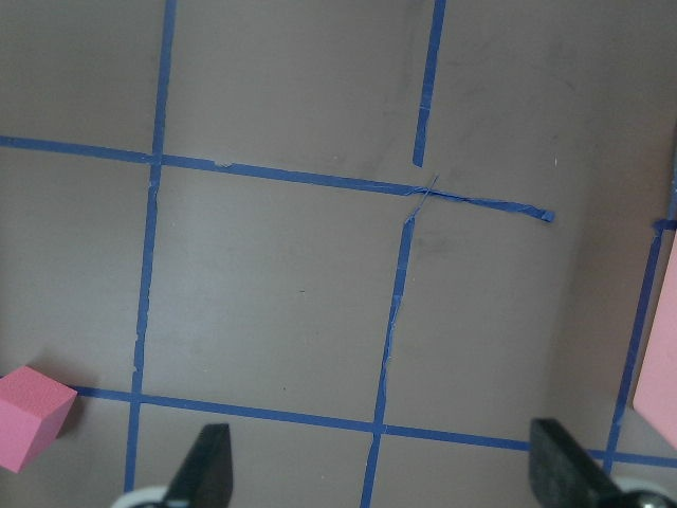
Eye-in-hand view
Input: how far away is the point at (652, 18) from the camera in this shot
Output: About 435 mm from the camera.
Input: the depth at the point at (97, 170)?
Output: 460 mm from the camera.
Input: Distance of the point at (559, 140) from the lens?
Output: Looks like 451 mm.
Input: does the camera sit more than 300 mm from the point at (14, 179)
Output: yes
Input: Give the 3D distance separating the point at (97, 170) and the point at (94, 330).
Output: Roughly 156 mm.
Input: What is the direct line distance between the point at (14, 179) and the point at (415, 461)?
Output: It's about 478 mm.
